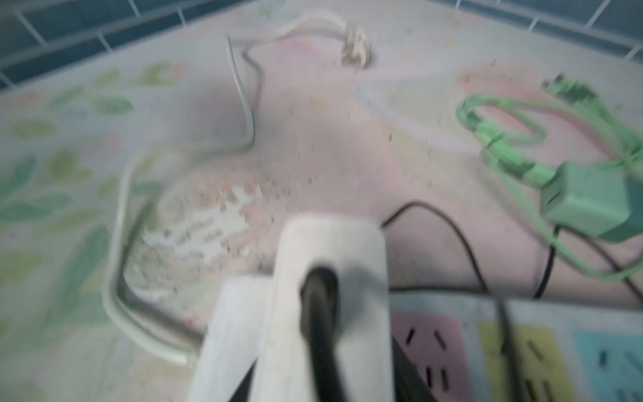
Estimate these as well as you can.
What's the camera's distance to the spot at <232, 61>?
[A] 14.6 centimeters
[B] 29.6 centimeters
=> [B] 29.6 centimeters
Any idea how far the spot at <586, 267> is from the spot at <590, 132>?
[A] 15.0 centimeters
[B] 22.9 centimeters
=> [A] 15.0 centimeters
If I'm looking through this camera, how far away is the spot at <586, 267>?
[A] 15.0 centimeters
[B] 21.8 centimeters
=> [A] 15.0 centimeters
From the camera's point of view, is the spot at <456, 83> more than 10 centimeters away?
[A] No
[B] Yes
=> [B] Yes
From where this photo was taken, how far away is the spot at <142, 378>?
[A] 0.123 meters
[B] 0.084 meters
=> [A] 0.123 meters
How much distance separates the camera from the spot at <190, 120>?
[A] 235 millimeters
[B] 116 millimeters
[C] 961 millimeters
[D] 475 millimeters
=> [A] 235 millimeters
